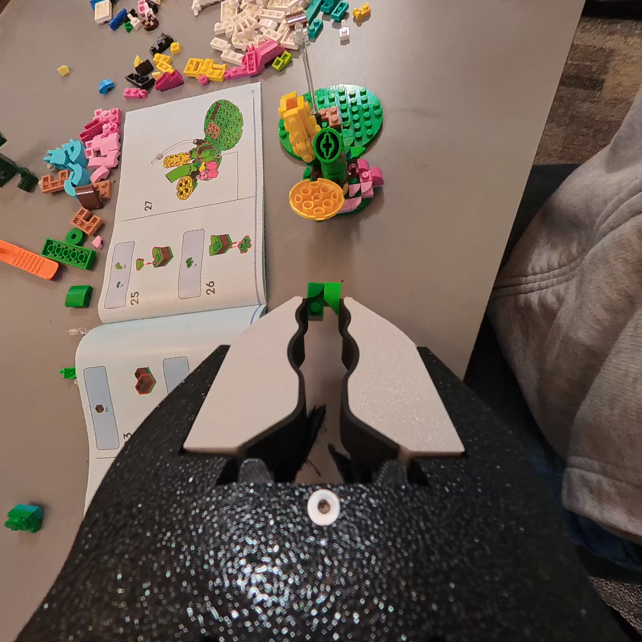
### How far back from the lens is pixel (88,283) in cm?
21.1 cm.

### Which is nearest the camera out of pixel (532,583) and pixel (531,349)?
Pixel (532,583).

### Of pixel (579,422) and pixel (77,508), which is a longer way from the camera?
Pixel (77,508).

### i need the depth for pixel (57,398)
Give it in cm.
19.2 cm.

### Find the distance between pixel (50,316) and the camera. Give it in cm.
20.8 cm.

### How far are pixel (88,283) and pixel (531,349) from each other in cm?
34.8 cm.

